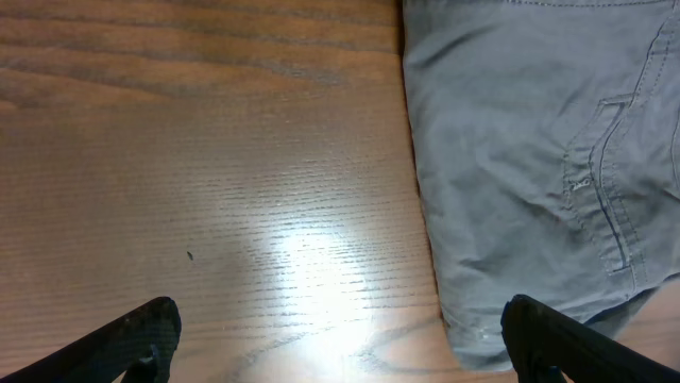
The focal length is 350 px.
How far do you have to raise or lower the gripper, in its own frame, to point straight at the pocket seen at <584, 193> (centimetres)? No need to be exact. 5 down
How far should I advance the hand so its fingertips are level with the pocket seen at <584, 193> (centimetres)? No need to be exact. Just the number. 17
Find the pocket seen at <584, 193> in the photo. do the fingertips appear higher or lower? lower
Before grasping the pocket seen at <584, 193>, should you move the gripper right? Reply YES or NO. YES
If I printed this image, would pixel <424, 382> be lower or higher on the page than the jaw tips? lower
